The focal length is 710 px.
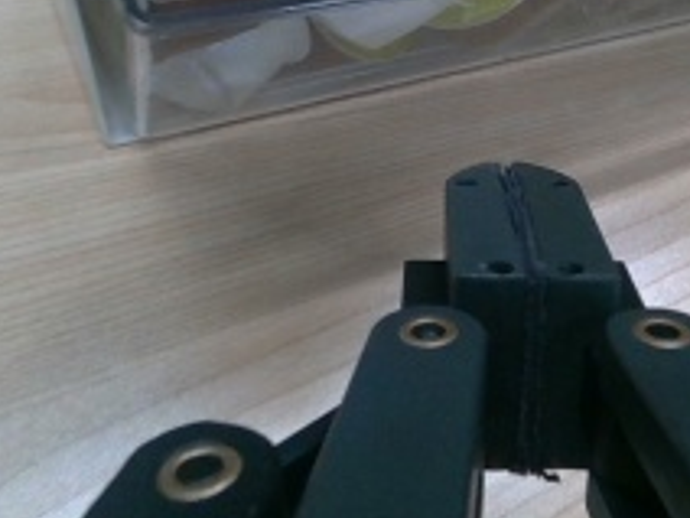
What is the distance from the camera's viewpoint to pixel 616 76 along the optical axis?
0.255m

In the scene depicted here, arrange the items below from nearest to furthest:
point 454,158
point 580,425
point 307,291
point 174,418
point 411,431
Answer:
point 411,431
point 580,425
point 174,418
point 307,291
point 454,158

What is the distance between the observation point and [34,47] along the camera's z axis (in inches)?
9.09

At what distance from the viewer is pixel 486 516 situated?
0.543ft

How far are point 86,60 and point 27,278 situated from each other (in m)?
0.057

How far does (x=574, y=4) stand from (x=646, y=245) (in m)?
0.078

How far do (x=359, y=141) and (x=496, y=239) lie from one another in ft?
0.441

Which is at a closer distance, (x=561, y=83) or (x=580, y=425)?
(x=580, y=425)

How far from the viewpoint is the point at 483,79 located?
246 mm

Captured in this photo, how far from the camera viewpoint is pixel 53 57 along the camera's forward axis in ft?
0.751

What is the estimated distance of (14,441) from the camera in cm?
16.8

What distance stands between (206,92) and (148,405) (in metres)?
0.081

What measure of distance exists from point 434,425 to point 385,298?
0.131 metres

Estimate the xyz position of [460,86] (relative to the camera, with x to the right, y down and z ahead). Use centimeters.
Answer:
(4.1, -6.0, 24.3)

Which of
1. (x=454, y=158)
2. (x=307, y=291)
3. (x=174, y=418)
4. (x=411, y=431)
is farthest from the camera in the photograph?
(x=454, y=158)

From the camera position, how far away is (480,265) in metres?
0.088

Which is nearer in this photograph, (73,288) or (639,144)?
(73,288)

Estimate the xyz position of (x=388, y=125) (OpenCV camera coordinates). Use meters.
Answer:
(0.015, -0.043, 0.229)

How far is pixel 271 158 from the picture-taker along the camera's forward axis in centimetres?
21.7

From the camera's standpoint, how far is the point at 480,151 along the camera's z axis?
22.7cm

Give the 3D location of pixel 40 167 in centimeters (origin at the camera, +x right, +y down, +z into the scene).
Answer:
(-8.1, -2.5, 20.7)

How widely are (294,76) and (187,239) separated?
0.175 feet

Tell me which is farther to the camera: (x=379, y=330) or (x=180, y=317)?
(x=180, y=317)
